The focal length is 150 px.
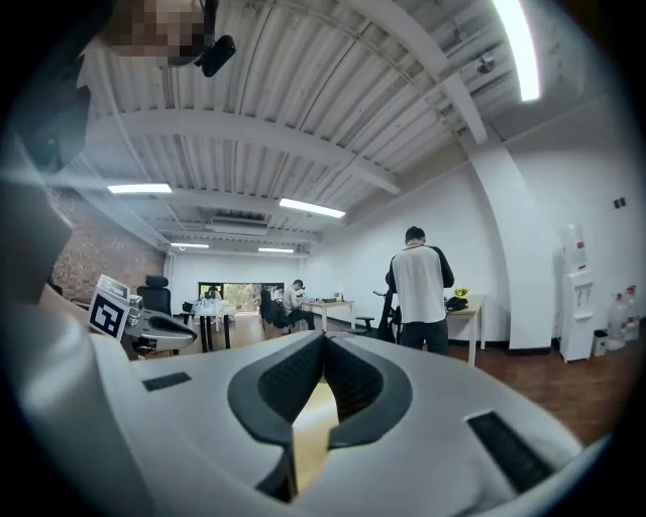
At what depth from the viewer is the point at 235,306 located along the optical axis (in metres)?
2.064

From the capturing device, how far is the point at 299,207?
2.255 m

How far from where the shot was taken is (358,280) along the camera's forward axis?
322.2 cm

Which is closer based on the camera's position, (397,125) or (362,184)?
(397,125)

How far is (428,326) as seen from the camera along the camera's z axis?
2.972 ft

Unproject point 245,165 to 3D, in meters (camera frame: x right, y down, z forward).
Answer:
(-1.176, -1.349, 1.917)

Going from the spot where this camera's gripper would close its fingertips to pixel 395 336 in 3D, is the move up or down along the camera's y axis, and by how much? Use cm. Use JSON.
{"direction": "down", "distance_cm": 75.7}

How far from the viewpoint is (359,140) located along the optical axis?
169.6 centimetres

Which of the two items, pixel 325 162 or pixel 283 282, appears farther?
pixel 283 282

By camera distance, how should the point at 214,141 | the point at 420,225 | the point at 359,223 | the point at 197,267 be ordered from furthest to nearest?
1. the point at 197,267
2. the point at 359,223
3. the point at 420,225
4. the point at 214,141

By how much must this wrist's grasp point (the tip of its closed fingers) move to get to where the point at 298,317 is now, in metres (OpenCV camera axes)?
(-0.488, 1.080, 2.564)

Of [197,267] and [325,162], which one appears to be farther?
[197,267]

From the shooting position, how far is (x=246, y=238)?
4356mm

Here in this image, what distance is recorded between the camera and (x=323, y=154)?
1.649m

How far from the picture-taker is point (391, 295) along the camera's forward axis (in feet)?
4.471

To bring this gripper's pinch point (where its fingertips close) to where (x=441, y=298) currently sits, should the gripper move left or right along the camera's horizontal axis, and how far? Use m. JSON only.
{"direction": "right", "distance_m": 0.836}

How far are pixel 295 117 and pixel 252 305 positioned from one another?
506.0 cm

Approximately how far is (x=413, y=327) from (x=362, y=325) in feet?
7.627

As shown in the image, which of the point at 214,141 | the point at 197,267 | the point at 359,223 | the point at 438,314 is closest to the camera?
the point at 438,314

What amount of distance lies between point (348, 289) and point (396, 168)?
2.641 metres

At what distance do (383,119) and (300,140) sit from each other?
1.011 metres

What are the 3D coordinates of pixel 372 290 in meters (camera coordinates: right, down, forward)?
(0.934, 0.671, 2.869)

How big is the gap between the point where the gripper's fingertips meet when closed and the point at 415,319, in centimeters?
117.2

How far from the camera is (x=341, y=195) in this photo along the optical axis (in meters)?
2.943

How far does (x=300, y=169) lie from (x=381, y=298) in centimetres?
262.9

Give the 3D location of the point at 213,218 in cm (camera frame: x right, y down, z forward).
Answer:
(-245.1, -82.2, 286.4)

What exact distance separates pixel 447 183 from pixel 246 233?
4239 mm
